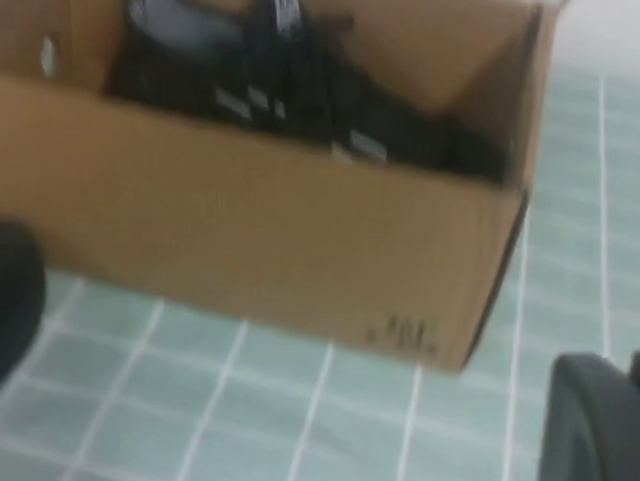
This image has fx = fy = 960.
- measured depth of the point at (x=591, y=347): 51.3 cm
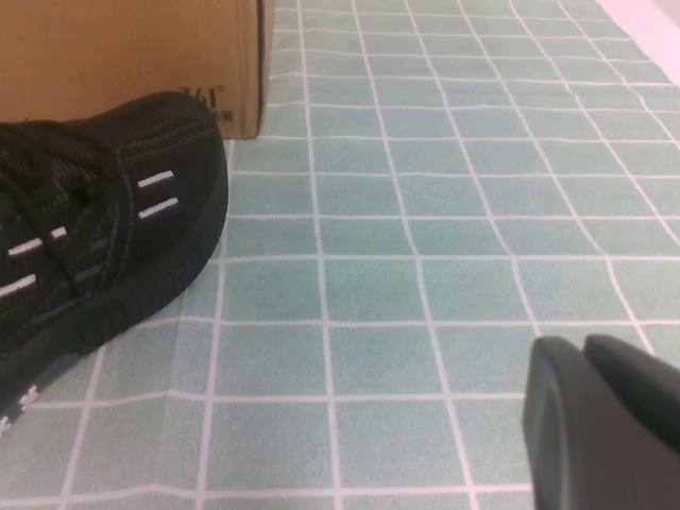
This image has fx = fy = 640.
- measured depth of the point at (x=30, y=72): 31.7 cm
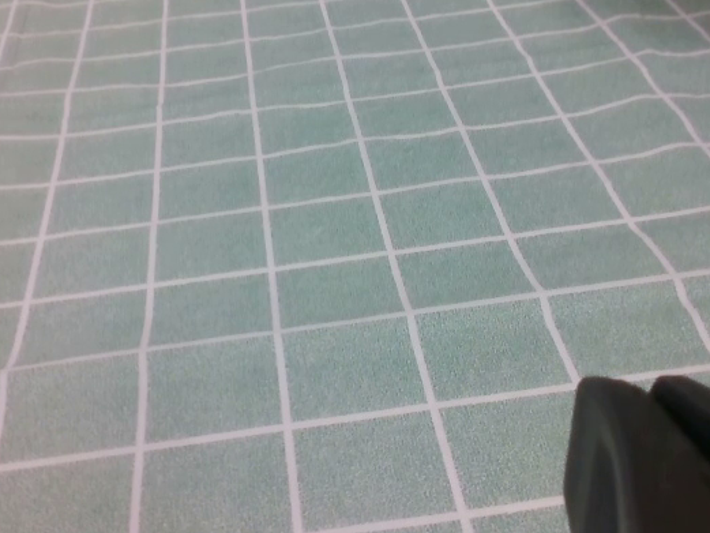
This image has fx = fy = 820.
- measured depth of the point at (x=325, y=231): 30.0 cm
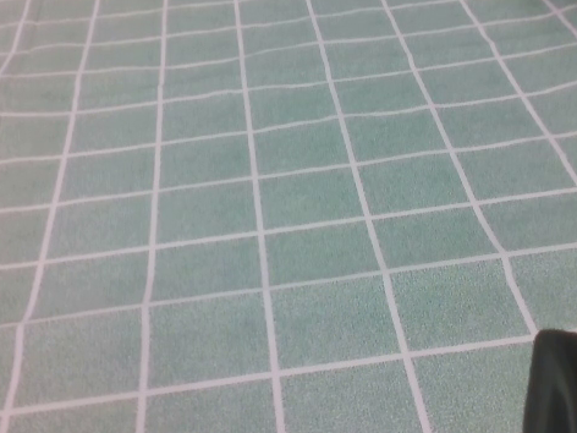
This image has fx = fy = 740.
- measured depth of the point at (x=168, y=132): 34.6 cm
